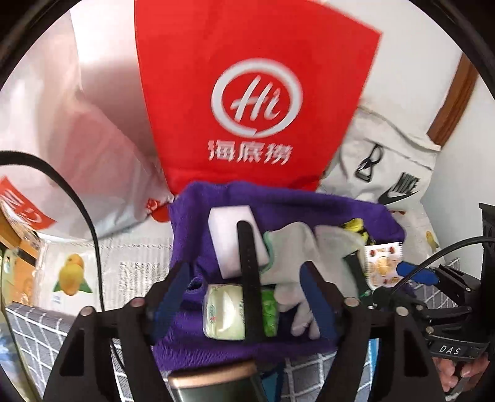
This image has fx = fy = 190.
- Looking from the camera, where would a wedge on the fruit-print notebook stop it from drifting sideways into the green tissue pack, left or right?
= left
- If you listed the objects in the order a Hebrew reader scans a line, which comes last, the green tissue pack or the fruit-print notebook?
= the green tissue pack
